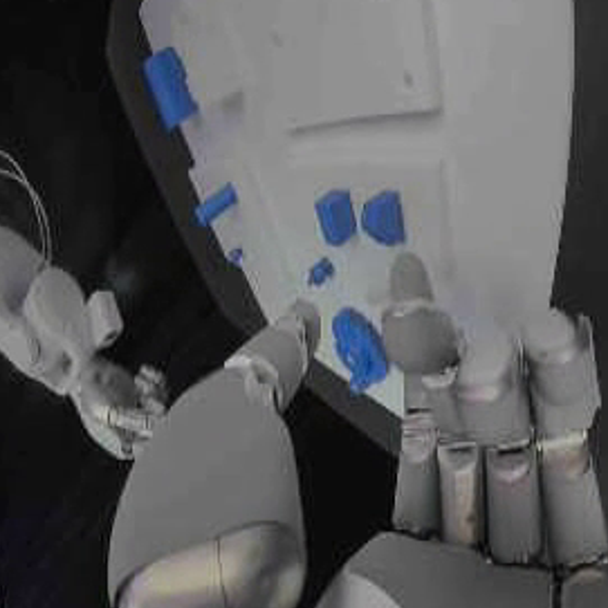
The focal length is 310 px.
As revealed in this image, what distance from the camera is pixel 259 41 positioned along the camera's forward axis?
0.565ft

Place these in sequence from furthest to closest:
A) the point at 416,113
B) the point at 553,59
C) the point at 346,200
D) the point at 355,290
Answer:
the point at 355,290, the point at 346,200, the point at 416,113, the point at 553,59

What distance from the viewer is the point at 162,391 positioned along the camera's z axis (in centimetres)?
40.5

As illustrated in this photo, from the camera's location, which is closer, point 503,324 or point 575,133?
point 575,133

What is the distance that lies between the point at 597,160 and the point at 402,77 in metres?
0.078

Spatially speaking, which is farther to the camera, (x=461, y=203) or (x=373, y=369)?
(x=373, y=369)

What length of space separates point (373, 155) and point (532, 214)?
3.06 inches

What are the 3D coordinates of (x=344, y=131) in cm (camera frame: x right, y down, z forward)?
(1.8, -7.6, 15.9)

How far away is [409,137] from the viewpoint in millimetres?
129

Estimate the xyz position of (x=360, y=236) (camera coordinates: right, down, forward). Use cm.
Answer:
(3.3, -3.3, 18.5)

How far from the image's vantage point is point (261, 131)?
0.220 m

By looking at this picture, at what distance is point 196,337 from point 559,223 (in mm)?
1308

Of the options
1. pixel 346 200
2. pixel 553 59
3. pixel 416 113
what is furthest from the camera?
pixel 346 200

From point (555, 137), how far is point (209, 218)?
0.255 m

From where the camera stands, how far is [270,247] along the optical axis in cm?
29.0

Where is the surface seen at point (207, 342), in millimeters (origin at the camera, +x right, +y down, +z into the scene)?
(-393, 113, 1234)

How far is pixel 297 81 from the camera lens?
0.156 meters

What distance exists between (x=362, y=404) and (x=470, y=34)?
1.145 ft

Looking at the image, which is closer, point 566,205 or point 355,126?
point 566,205

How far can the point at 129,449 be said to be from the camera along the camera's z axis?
14.19 inches

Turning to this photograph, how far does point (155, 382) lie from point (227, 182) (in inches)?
9.55

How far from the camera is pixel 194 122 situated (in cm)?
31.1

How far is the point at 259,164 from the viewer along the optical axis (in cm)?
24.7
